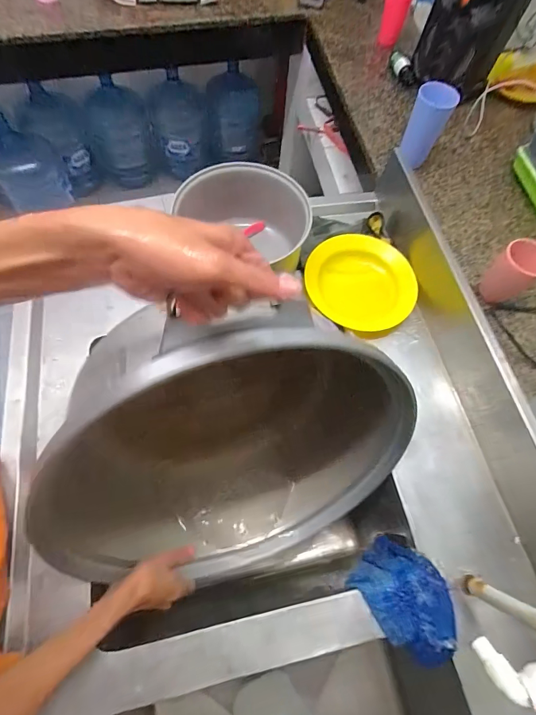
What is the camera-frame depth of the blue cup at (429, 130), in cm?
76.6
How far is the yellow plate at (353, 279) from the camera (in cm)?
69.9
